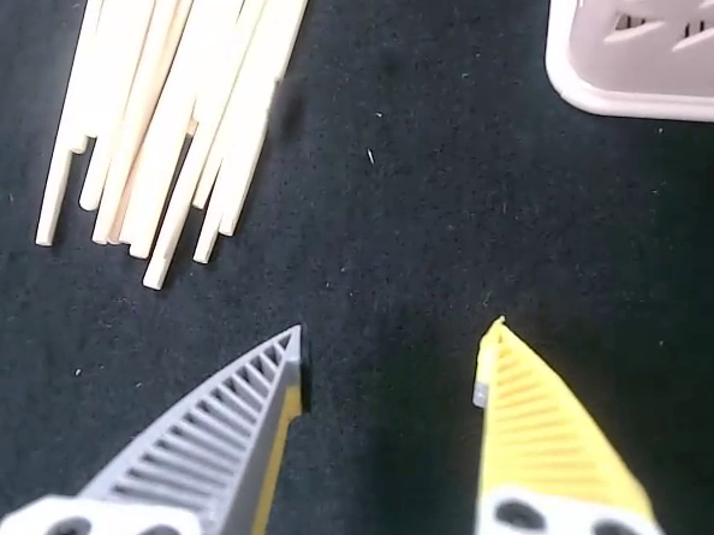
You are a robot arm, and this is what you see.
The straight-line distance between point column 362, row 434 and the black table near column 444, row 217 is 0.067 meters.
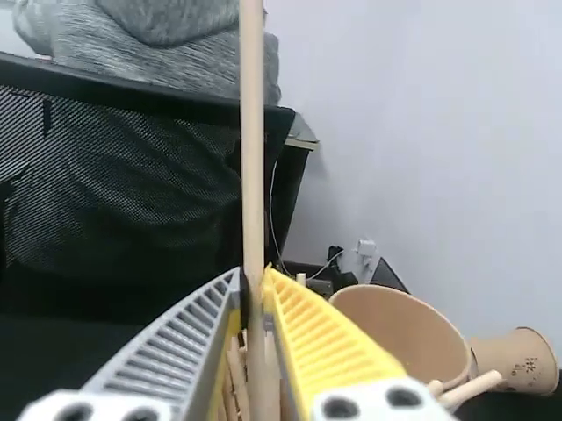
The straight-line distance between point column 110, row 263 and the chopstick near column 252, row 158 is 0.598 meters.
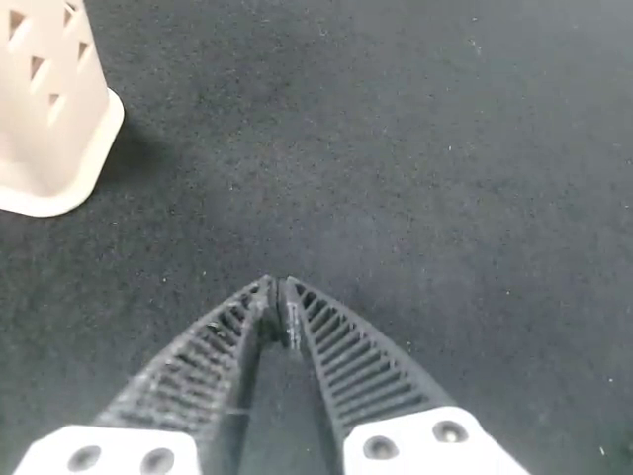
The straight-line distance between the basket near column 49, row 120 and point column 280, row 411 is 0.135 meters.
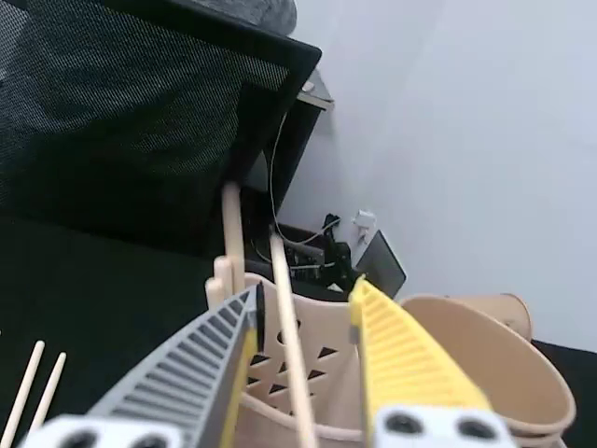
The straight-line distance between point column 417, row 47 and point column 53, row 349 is 1.522 meters.
